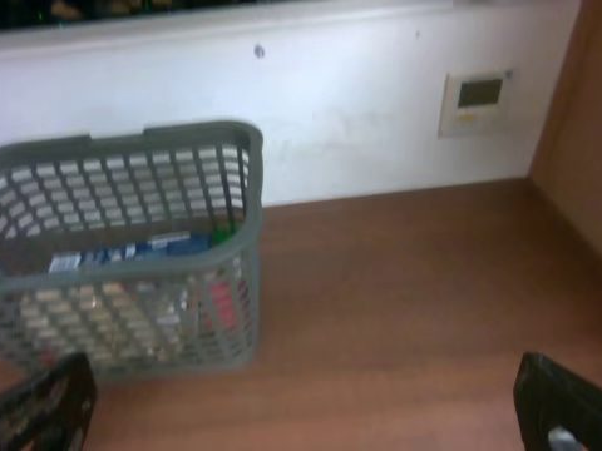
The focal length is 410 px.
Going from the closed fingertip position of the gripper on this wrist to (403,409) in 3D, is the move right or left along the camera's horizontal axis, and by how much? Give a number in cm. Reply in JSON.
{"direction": "right", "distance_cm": 13.8}

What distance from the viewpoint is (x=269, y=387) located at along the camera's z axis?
0.591m

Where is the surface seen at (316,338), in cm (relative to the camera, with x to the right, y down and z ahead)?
(2.5, 17.9, 64.4)

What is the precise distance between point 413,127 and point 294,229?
319 mm

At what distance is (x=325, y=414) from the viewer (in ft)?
1.819

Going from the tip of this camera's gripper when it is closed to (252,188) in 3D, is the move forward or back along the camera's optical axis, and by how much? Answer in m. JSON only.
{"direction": "forward", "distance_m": 0.405}

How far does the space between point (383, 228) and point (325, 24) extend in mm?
395

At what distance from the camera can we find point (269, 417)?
558 millimetres

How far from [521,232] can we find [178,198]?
0.647 m

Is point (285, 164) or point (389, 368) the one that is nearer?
point (389, 368)

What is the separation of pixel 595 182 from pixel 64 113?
969 millimetres

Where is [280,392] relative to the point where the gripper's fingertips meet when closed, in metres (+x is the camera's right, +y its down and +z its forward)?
(-0.031, 0.205, 0.488)

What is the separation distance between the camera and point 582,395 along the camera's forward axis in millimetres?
70

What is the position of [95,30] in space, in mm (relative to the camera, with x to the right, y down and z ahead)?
(-334, -318, 663)

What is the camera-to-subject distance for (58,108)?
0.728 meters

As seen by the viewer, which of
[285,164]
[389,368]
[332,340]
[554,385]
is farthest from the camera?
[285,164]

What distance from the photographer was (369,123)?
2.624ft

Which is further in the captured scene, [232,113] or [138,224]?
[232,113]

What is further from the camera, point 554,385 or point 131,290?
point 131,290

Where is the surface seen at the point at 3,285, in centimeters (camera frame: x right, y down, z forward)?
(-30.3, 6.1, 41.6)

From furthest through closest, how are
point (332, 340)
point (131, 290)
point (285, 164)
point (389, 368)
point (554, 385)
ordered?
point (285, 164) → point (332, 340) → point (389, 368) → point (131, 290) → point (554, 385)

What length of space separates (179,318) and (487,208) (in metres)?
0.662

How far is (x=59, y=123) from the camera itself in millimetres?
747

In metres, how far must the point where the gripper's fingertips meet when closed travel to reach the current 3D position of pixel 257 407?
0.527

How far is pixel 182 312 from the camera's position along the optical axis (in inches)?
18.96

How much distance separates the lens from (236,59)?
700 millimetres

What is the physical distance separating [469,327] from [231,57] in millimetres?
596
